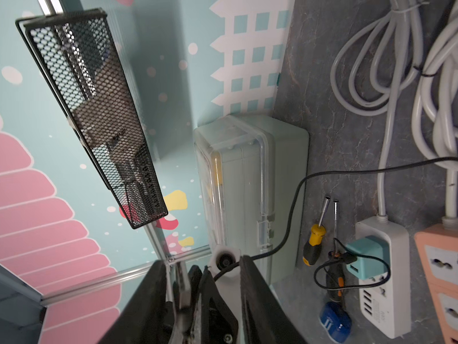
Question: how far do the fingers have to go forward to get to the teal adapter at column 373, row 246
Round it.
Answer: Estimated 12 cm.

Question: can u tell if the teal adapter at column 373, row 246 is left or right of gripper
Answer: I'm going with right.

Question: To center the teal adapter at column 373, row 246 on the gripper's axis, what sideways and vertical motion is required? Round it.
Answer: The gripper should go 23 cm to the right and 11 cm down.

